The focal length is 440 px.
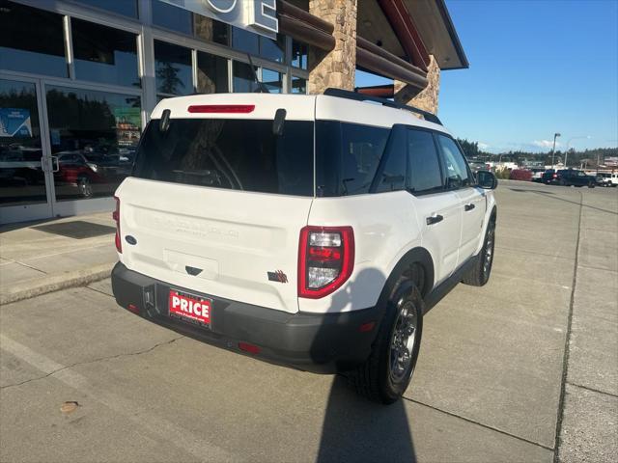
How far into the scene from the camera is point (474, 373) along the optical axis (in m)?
3.34

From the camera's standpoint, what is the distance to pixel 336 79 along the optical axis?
11664mm

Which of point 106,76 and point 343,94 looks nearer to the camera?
point 343,94

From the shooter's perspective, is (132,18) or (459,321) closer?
(459,321)

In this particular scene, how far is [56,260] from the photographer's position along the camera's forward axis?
5.40 meters

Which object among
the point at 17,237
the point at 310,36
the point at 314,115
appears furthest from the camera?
the point at 310,36

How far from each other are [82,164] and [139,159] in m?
6.55

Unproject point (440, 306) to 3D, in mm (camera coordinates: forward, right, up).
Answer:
(4770, 1415, -803)

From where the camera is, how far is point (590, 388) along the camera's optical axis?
3193mm

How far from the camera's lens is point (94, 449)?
7.87ft

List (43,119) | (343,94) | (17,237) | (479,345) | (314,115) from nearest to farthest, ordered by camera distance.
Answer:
1. (314,115)
2. (343,94)
3. (479,345)
4. (17,237)
5. (43,119)

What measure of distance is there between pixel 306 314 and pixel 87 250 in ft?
15.3

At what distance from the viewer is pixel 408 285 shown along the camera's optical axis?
2.82 metres

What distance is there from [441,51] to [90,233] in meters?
17.4

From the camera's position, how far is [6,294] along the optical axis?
4320 mm

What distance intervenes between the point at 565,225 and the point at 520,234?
8.80 feet

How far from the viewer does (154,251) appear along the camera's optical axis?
2877 mm

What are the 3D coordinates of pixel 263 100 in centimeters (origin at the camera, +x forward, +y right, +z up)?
(260, -27, 77)

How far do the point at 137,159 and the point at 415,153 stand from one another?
6.67ft

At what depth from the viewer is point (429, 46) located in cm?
1869

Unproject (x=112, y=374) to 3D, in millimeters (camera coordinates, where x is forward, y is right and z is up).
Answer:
(3162, -1399, -1021)

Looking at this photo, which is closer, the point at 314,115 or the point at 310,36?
the point at 314,115

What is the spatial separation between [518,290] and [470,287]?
0.57 metres
